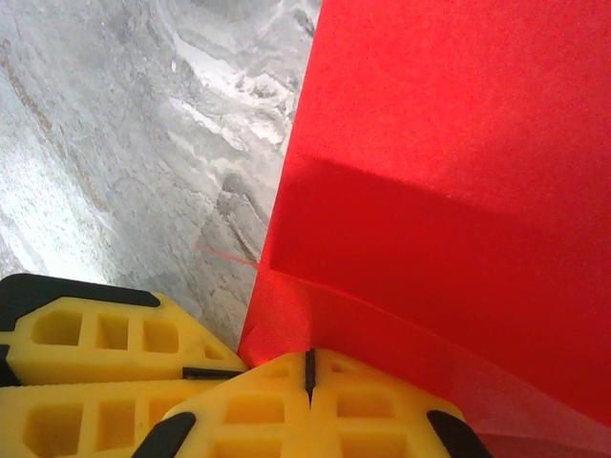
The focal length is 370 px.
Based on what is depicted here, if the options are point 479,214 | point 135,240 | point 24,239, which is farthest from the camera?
point 24,239

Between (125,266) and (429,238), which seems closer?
(429,238)

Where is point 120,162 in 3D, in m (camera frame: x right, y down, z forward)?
(-0.068, -0.024, 0.136)

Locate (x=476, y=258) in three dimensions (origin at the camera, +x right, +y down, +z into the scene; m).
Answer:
(0.030, 0.005, 0.065)

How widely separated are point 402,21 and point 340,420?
0.224 ft

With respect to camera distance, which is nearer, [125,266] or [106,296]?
[106,296]

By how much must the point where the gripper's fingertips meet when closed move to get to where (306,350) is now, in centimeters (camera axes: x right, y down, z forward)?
(-0.1, -0.4, 0.2)

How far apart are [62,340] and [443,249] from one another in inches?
3.86

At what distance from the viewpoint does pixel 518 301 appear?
0.06 m

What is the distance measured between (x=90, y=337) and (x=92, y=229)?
3.38 inches

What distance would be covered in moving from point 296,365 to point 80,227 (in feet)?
0.46

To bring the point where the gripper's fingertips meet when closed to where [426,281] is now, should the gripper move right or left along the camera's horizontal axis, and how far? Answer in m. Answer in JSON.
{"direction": "right", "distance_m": 0.022}

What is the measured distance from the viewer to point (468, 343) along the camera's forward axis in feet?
0.23

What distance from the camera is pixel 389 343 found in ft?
0.26

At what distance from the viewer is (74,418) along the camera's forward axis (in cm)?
8.2

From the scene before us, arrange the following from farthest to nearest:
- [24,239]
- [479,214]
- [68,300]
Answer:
[24,239]
[68,300]
[479,214]

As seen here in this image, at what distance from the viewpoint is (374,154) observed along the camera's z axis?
7.3 cm

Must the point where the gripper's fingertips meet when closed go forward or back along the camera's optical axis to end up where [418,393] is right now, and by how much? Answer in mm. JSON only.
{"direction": "back", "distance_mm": 25}

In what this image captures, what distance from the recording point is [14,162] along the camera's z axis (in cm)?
20.9

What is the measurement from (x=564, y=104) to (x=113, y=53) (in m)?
0.13

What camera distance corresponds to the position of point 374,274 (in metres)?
0.08

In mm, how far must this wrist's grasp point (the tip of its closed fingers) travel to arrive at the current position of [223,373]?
28

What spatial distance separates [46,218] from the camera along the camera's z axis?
0.20 m

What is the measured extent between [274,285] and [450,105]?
6.0 centimetres

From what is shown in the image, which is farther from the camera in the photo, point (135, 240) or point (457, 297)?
point (135, 240)

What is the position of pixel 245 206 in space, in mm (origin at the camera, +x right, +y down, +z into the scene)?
(-16, -6, 100)

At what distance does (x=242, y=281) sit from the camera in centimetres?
10.7
